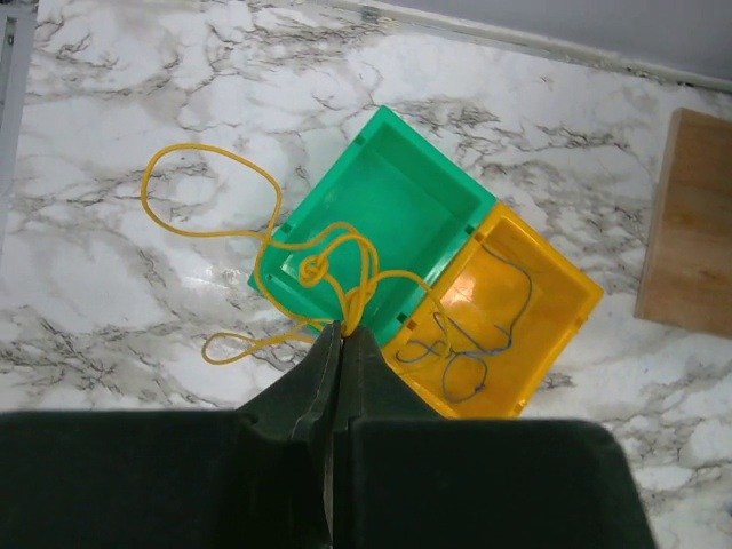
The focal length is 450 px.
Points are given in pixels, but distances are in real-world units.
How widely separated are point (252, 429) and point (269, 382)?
15.52 inches

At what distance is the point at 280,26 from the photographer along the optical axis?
0.421m

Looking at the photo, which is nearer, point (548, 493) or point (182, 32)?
point (548, 493)

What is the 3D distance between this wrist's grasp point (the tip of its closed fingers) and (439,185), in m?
0.271

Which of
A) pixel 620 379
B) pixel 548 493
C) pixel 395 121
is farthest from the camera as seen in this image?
pixel 620 379

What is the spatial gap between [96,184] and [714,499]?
0.691 meters

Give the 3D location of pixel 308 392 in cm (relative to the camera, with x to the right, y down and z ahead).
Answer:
(-1.2, 2.2, 8.8)

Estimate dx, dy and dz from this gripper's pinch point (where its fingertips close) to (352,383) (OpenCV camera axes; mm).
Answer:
(3, 3, -56)

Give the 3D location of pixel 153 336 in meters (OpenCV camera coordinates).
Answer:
(-0.195, 0.052, 0.404)

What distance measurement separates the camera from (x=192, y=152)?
410 mm

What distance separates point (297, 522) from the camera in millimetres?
61

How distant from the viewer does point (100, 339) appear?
0.399m

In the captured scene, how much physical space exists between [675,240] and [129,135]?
1.771ft

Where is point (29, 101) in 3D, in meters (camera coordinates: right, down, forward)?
(-0.303, -0.159, 0.395)

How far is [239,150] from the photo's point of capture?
1.362ft

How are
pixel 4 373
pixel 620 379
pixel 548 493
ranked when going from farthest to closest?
pixel 620 379
pixel 4 373
pixel 548 493

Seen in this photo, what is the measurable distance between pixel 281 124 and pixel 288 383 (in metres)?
0.374

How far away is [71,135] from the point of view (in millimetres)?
398

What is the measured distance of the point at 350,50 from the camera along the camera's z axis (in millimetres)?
429

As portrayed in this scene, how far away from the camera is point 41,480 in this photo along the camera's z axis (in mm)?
30

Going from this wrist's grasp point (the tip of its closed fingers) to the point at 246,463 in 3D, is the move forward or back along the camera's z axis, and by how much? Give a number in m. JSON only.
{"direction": "back", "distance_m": 0.110}

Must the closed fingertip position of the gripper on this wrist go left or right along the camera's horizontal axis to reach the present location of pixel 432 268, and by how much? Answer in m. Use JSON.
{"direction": "right", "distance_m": 0.057}

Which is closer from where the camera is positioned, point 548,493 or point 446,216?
point 548,493

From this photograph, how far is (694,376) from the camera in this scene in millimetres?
467

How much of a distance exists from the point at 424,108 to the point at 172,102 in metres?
0.237

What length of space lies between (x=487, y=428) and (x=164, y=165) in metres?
0.439

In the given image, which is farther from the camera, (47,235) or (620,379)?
(620,379)
